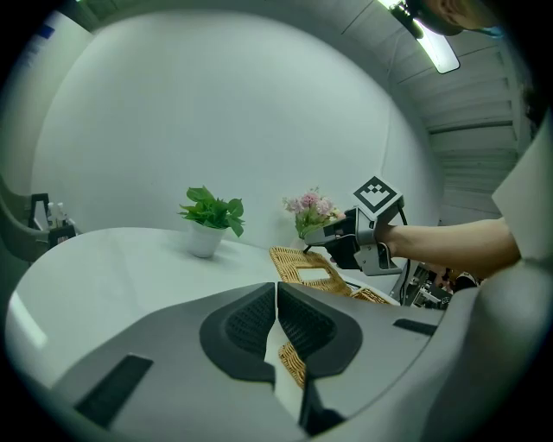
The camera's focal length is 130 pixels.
**Question:** Can you tell how far the spot at [259, 148] is from the camera? Use cm. A rough figure will do. Just the number.
**Answer:** 52

**Question:** From where this photo was taken, how far away is the spot at [200, 249]? Use cm. A rough figure will do. Just the number.
**Answer:** 32

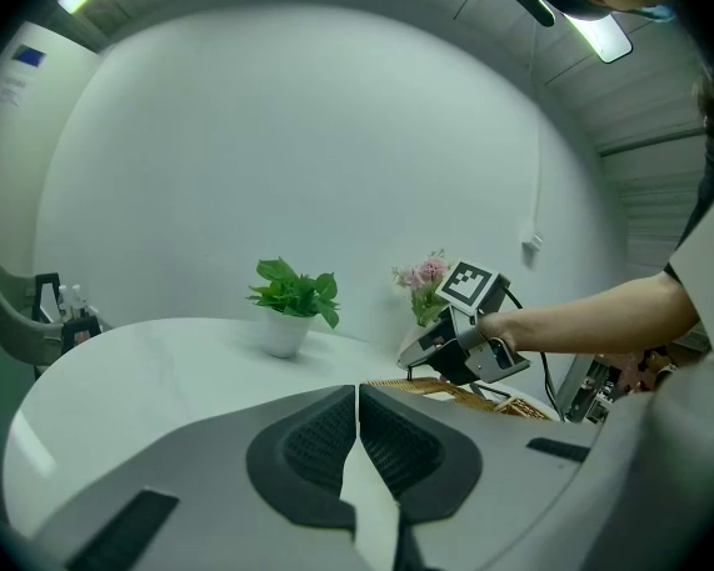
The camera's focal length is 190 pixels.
**Question:** Can you tell how far the spot at [382, 203] is from the camera? Use cm. A rough figure will do. Just the number.
**Answer:** 56

**Question:** From where this photo was taken, how far away is the spot at [400, 174]? Use cm. A rough figure will do. Just the number.
**Answer:** 55

